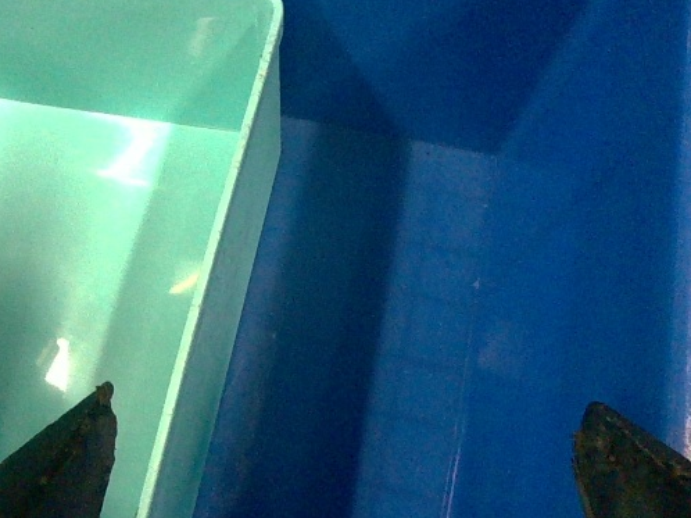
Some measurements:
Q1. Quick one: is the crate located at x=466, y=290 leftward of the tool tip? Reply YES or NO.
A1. NO.

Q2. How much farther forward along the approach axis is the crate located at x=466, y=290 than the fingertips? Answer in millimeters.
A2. 161

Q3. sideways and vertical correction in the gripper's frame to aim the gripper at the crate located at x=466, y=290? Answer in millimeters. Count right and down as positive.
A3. (74, 69)

